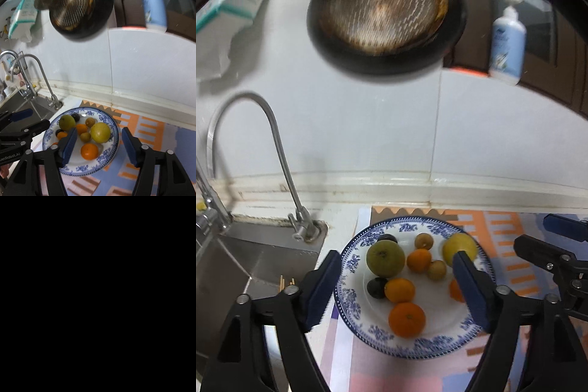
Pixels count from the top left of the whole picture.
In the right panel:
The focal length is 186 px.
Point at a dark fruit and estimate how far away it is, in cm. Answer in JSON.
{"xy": [376, 287], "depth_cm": 20.4}
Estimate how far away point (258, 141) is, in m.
0.284
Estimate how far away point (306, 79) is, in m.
0.219
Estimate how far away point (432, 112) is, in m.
0.261
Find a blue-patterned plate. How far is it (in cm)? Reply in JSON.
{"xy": [351, 305], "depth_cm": 19.5}
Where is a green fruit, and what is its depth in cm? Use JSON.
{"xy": [385, 260], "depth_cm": 21.3}
